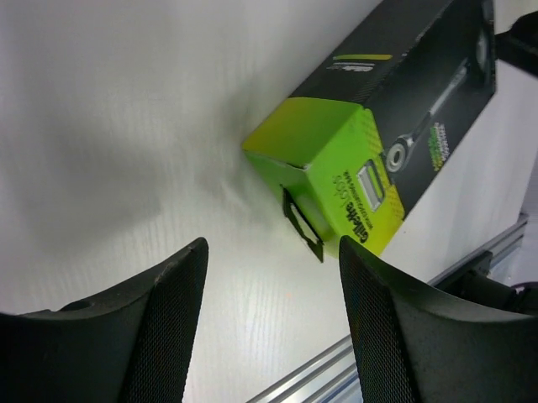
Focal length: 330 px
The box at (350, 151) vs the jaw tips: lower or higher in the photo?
higher

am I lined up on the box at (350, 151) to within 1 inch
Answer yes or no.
no

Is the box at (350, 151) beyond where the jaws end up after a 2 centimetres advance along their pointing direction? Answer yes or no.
yes

